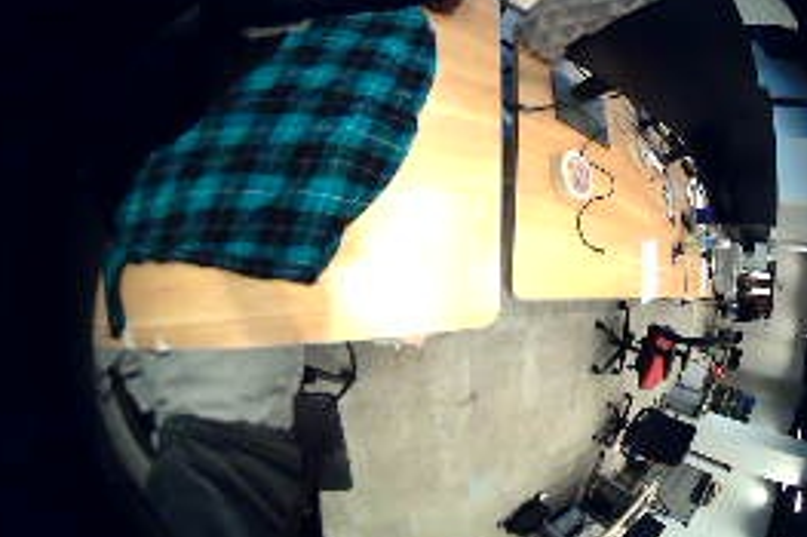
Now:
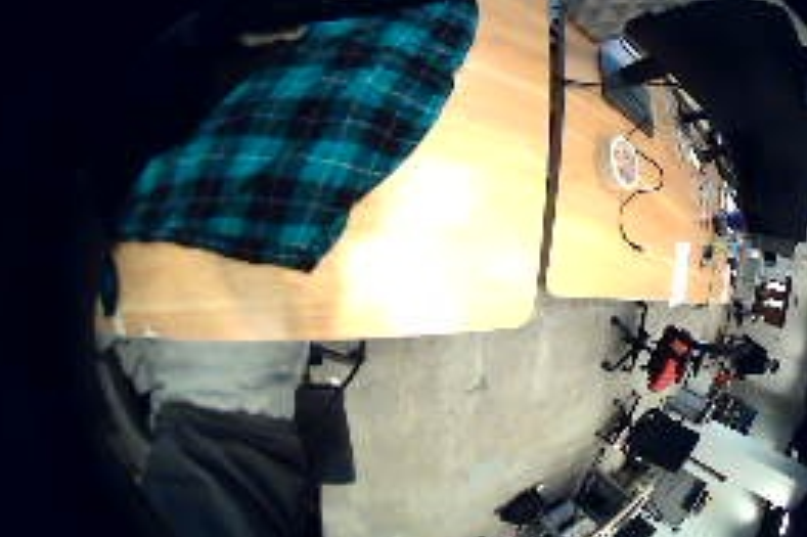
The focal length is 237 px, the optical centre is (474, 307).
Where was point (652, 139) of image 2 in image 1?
[608, 149]
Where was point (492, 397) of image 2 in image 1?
[484, 408]
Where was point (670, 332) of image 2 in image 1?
[653, 330]
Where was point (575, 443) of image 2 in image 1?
[573, 449]
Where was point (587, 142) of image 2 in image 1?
[541, 160]
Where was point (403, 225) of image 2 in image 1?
[384, 245]
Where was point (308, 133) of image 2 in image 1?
[304, 172]
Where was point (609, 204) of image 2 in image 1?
[566, 213]
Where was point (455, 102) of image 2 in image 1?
[420, 140]
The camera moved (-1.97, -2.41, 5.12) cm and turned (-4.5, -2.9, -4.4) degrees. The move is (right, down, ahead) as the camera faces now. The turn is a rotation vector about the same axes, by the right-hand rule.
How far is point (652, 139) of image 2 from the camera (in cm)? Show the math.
In image 1: (608, 149)
Lens distortion: too large to triangulate
Estimated depth ≈ 42.7 cm
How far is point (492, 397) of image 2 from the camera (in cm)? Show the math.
In image 1: (484, 408)
Lens distortion: small
With the camera's turn undone = (484, 408) rotated by (4.5, 2.9, 4.4) degrees = (489, 388)
Parallax in y = 388 − 397 = -9 px, too small to triangulate
Estimated depth ≈ 134.4 cm
